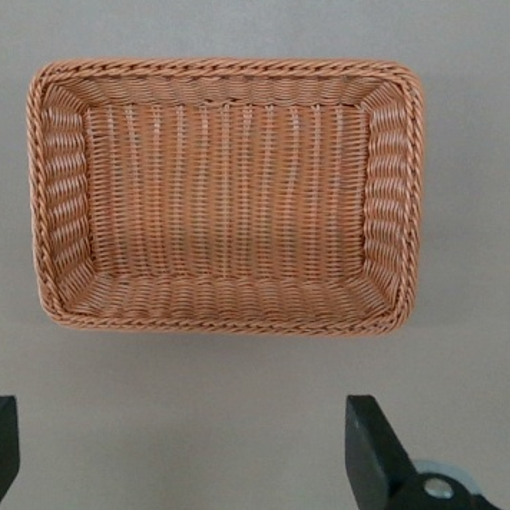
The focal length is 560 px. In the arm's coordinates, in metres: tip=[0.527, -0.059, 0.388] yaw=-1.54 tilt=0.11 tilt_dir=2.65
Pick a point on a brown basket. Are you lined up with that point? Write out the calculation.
Brown basket: pixel (234, 195)
Where the gripper would land: (229, 187)
Gap right in the image ≈ 0.005 m
Gap up in the image ≈ -0.008 m
Image right, in the arm's axes = (cos(yaw), sin(yaw)) = (cos(-1.54), sin(-1.54)) = (0.031, -1.000)
Image up, in the arm's axes = (-sin(yaw), cos(yaw)) = (1.000, 0.031)
Move = gap right × image right + gap up × image up = 0.005 × (0.031, -1.000) + (-0.008) × (1.000, 0.031) = (-0.008, -0.005) m
Goal = tip + move = (0.527, -0.059) + (-0.008, -0.005) = (0.519, -0.064) m
Length of the move = √((-0.008)² + (-0.005)²) = 0.009 m
Lined up (within 0.02 m)? 0.009 < 0.02, so yes
